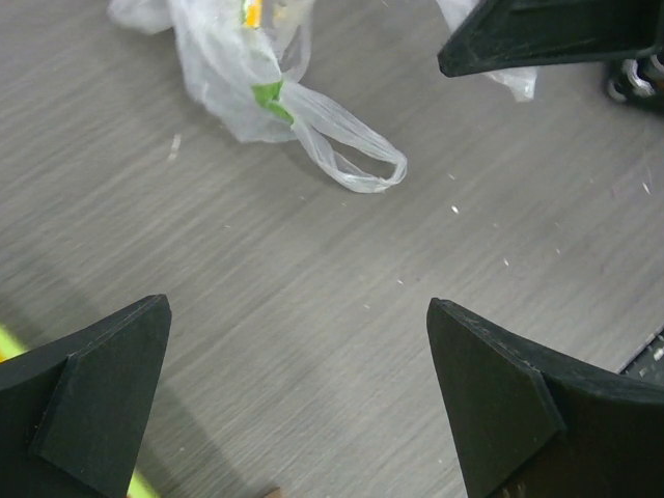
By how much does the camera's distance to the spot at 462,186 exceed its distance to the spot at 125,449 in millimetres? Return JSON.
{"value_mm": 287}
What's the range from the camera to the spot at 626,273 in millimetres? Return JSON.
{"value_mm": 405}
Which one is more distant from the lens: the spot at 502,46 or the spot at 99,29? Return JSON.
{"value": "spot at 99,29"}
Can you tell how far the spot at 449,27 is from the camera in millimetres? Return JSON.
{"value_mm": 425}
